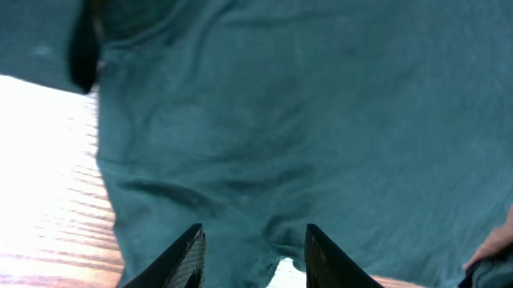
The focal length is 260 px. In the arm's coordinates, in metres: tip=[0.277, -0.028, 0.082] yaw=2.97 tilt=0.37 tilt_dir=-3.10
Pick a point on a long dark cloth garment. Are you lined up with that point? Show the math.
Long dark cloth garment: pixel (300, 112)
Spot straight below the gripper: (206, 144)
Gap right in the image ≈ 0.072 m
Gap up in the image ≈ 0.017 m
Image right, in the arm's axes = (cos(yaw), sin(yaw)) = (cos(2.97), sin(2.97)) = (-0.985, 0.171)
Image up, in the arm's axes = (-sin(yaw), cos(yaw)) = (-0.171, -0.985)
Move = gap right × image right + gap up × image up = 0.072 × (-0.985, 0.171) + 0.017 × (-0.171, -0.985) = (-0.074, -0.004) m
Goal = tip + move = (0.277, -0.028) + (-0.074, -0.004) = (0.203, -0.032) m
Distance to move = √((-0.074)² + (-0.004)²) = 0.074 m
Lined up (within 0.02 m)? 0.074 ≥ 0.02, so no
